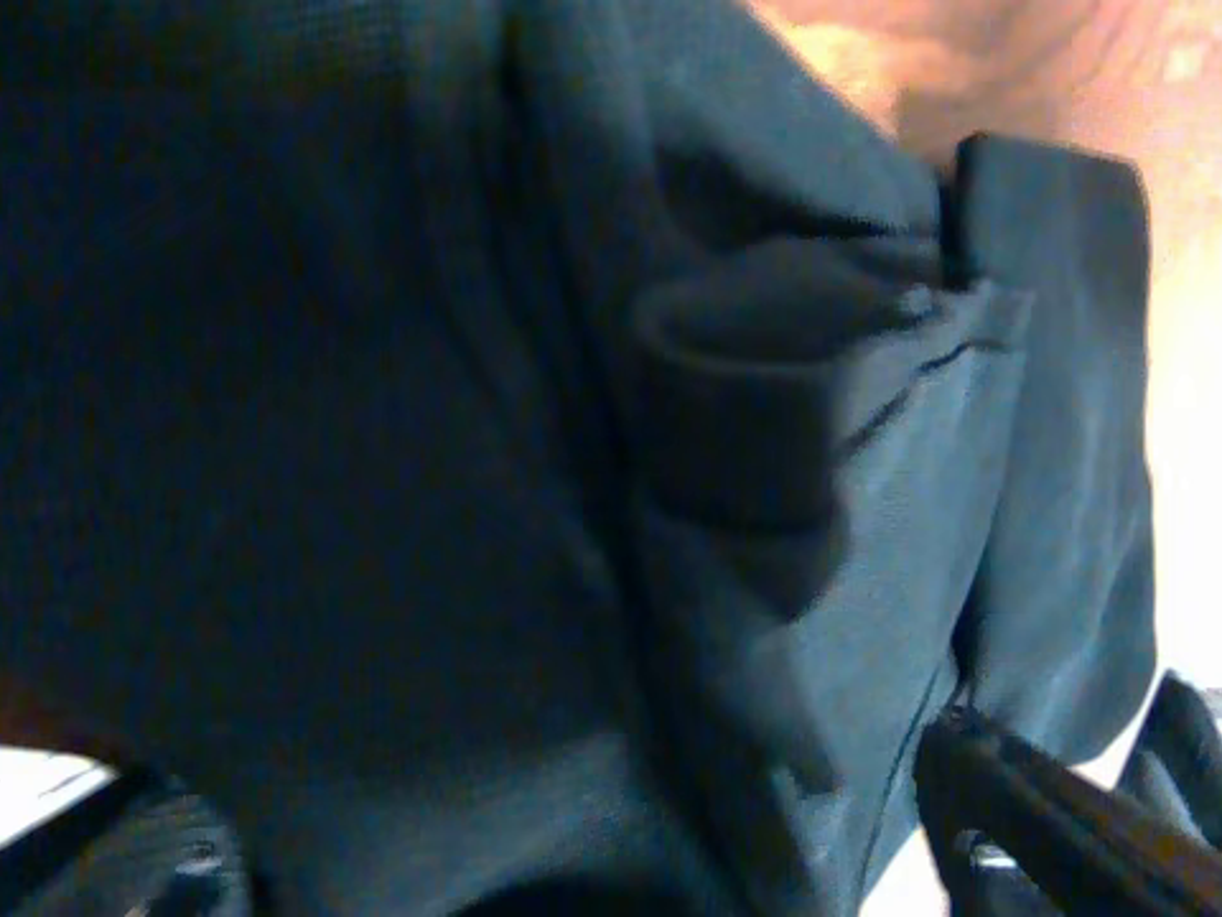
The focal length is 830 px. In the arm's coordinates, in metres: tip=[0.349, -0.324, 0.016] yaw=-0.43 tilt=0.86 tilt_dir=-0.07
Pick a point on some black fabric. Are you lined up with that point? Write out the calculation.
Black fabric: pixel (421, 406)
Where the gripper would land if lowered vertically: (433, 680)
Gap right in the image ≈ 0.004 m
Gap up in the image ≈ 0.037 m
Image right, in the arm's axes = (cos(yaw), sin(yaw)) = (cos(-0.43), sin(-0.43)) = (0.909, -0.417)
Image up, in the arm's axes = (-sin(yaw), cos(yaw)) = (0.417, 0.909)
Move = gap right × image right + gap up × image up = 0.004 × (0.909, -0.417) + 0.037 × (0.417, 0.909) = (0.019, 0.032) m
Target = tip + move = (0.349, -0.324) + (0.019, 0.032) = (0.368, -0.292) m
Distance to move = √(0.019² + 0.032²) = 0.037 m
Lined up (within 0.02 m)? 0.037 ≥ 0.02, so no
